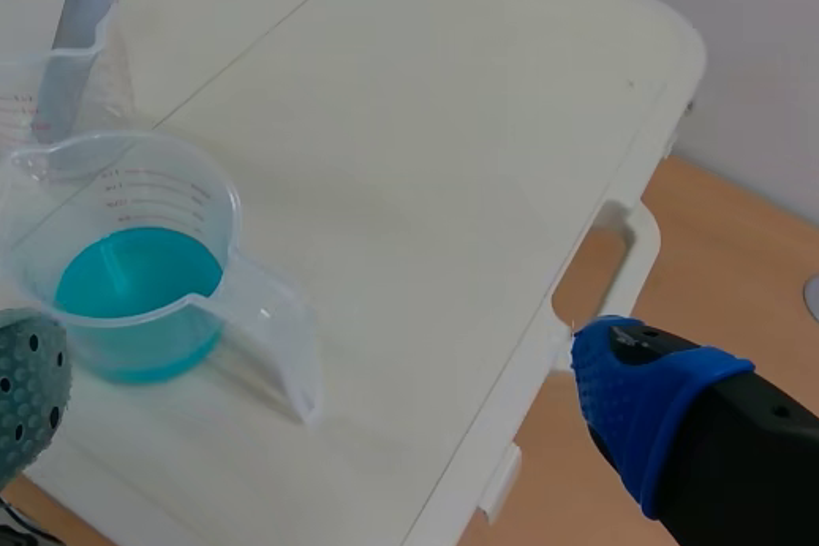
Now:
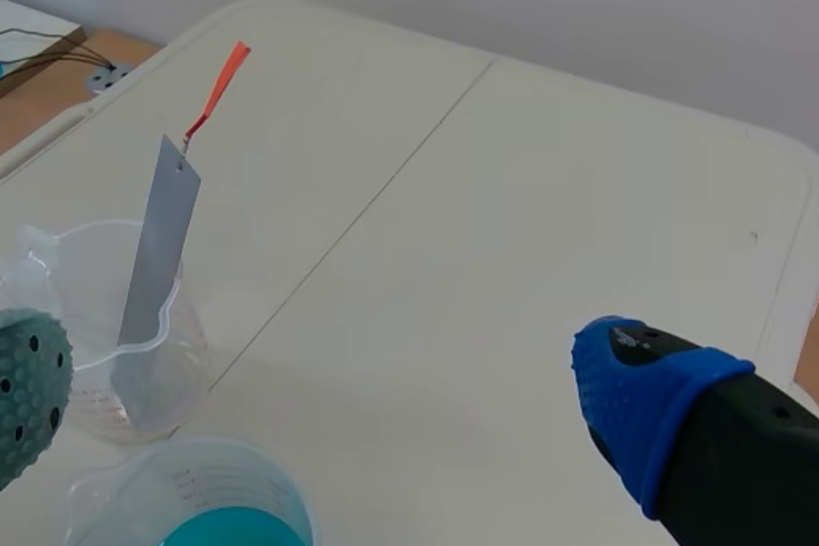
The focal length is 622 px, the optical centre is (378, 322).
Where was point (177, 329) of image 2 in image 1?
[111, 56]
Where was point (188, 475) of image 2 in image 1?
[119, 174]
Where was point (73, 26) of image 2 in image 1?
out of view
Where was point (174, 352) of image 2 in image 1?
[106, 78]
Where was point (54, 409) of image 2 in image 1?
on the gripper
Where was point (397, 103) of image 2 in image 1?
out of view
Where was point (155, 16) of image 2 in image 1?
out of view
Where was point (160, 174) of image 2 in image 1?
out of view
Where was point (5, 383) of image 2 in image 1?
on the gripper
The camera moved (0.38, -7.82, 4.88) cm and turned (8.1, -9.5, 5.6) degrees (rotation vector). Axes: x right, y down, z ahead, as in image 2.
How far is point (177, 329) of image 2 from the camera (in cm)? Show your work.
In image 1: (111, 56)
Lens distortion: small
Without the rotation = (111, 56) rotated by (-8.1, 9.5, -5.6) degrees = (217, 186)
Shift in y = 186 - 329 = -143 px
Pixels from centre = 186 - 322 = -136 px
Depth = (focal length * move down - pixels from centre * move ahead) / shift = (622 * (-7.82) - (-136) * 4.88) / (-143) = (-4864.04 - (-663.68)) / (-143) = -4200.36 / (-143) = 29.4 cm
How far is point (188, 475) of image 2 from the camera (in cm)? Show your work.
In image 1: (119, 174)
Lens distortion: small
Without the rotation = (119, 174) rotated by (-8.1, 9.5, -5.6) degrees = (229, 289)
Shift in y = 289 - 475 = -186 px
Pixels from centre = 289 - 322 = -33 px
Depth = (focal length * move down - pixels from centre * move ahead) / shift = (622 * (-7.82) - (-33) * 4.88) / (-186) = (-4864.04 - (-161.04)) / (-186) = -4703 / (-186) = 25.3 cm
